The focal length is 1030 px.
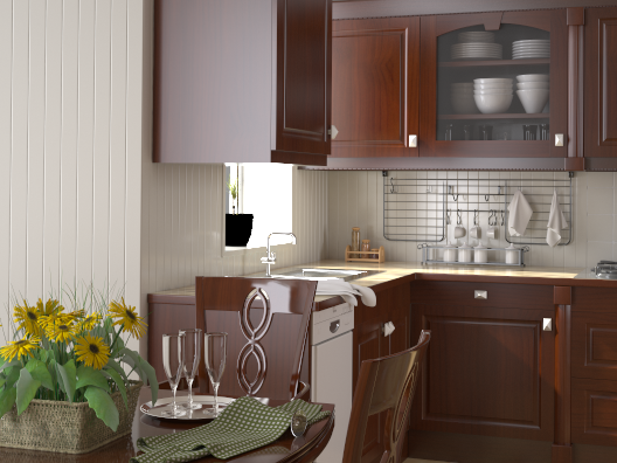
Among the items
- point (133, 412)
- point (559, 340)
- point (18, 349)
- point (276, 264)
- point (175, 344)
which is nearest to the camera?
point (18, 349)

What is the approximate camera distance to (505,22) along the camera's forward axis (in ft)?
14.5

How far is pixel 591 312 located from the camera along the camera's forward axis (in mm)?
4230

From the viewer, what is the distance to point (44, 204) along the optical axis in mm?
3397

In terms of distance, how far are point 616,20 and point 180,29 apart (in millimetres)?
1906

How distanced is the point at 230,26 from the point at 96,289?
3.21 ft

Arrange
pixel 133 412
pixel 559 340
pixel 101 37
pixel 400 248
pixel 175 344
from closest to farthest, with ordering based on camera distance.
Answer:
pixel 133 412
pixel 175 344
pixel 101 37
pixel 559 340
pixel 400 248

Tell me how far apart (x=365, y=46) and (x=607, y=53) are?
1.06 meters

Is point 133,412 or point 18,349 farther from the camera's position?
point 133,412

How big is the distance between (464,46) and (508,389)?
1.49 meters

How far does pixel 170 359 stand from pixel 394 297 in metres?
2.41

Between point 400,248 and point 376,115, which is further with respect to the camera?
point 400,248

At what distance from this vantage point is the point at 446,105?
14.9ft

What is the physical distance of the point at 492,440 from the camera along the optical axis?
14.5 feet

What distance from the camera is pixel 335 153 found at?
4.71 metres

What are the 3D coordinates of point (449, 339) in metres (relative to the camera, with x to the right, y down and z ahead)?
(0.60, 0.46, 4.44)

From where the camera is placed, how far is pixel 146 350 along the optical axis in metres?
3.53

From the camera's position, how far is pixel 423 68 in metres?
4.55

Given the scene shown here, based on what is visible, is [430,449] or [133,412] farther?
[430,449]

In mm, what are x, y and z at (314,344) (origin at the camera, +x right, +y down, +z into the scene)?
(21, 363, 3365)

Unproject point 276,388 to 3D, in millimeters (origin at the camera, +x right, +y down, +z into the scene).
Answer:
(-103, 506, 3373)

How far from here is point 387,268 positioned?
4.65 meters

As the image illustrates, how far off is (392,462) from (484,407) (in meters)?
2.86
